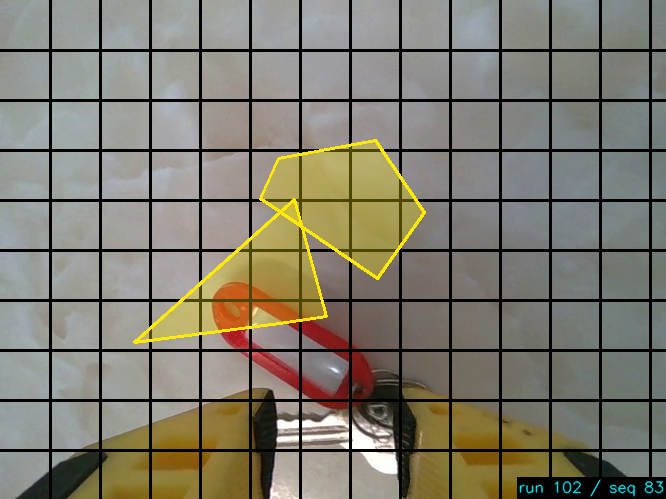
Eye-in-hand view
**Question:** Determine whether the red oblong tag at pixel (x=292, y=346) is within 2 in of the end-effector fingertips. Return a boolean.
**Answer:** True

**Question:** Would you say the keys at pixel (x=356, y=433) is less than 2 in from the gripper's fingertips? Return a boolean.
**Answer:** True

